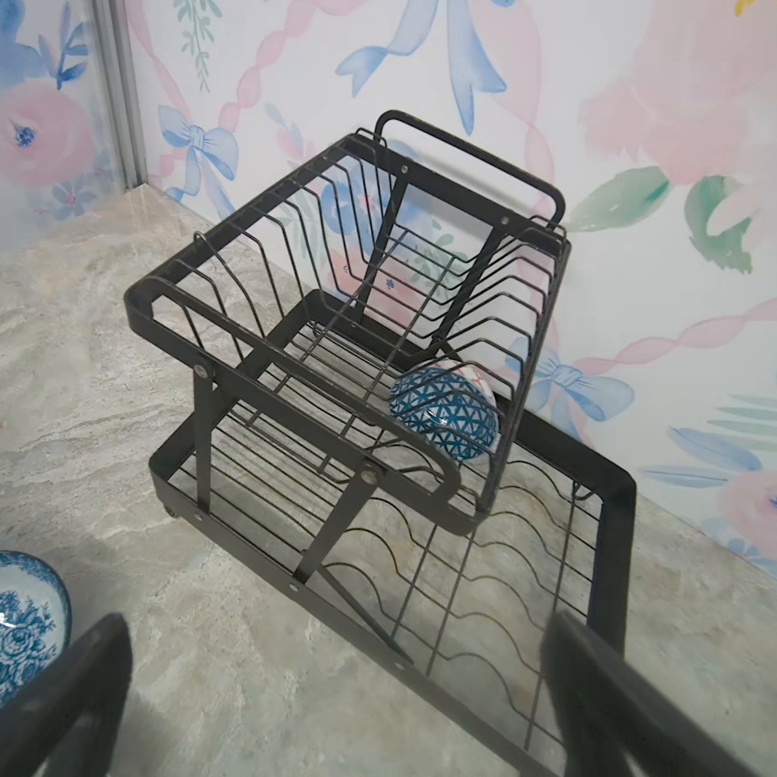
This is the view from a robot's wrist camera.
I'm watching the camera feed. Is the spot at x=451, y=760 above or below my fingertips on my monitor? Below
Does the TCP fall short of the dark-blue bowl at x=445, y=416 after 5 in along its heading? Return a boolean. True
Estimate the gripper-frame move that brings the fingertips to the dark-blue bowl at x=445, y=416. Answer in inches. right by 4.4; down by 5.1; forward by 12.2
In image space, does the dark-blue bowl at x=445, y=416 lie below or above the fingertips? Above
